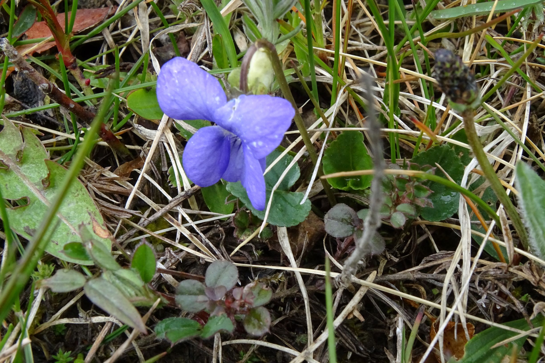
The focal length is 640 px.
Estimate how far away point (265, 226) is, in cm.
9.5
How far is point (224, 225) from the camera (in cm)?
9.9
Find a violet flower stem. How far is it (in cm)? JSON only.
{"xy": [298, 115], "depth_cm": 8.5}
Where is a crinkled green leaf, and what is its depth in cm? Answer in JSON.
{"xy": [281, 197], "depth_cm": 9.6}
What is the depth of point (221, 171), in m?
0.086
